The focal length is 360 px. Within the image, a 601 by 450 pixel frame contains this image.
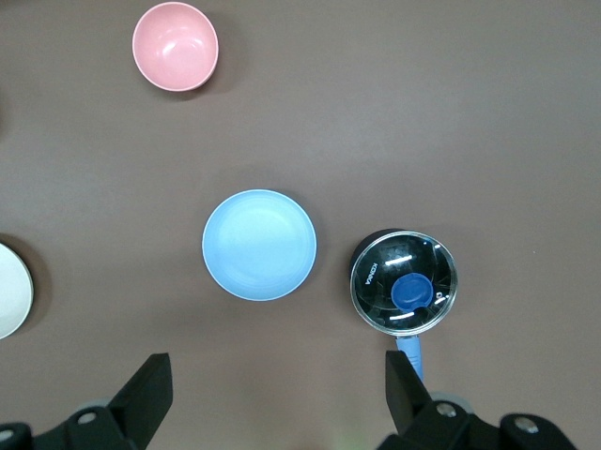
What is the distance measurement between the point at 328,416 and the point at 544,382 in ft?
1.363

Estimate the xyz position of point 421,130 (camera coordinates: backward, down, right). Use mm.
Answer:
(-631, -167, 206)

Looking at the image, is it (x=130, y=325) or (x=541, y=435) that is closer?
(x=541, y=435)

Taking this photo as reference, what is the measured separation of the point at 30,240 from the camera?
0.664 metres

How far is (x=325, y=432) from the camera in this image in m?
0.702

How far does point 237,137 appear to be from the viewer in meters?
0.638

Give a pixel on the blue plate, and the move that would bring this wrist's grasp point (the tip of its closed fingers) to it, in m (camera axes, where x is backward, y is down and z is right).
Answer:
[260,244], offset (-0.494, -0.028, -0.066)

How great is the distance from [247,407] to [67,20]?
2.522 ft

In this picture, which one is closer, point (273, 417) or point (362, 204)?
point (362, 204)

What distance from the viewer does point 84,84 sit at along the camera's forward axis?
2.067 feet

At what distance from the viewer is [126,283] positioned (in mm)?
671

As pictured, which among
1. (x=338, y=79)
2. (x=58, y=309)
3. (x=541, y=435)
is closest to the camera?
(x=541, y=435)

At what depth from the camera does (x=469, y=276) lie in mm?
661

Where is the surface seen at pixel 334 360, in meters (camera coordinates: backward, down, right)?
(-0.685, 0.253, 0.060)

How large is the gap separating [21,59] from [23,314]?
45.3 cm

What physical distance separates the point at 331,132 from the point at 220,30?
0.846 ft

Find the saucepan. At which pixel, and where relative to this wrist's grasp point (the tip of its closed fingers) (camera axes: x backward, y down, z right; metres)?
(405, 283), offset (-0.376, 0.025, 0.163)

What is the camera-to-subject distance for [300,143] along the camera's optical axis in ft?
2.095

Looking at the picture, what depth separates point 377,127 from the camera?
0.632 meters
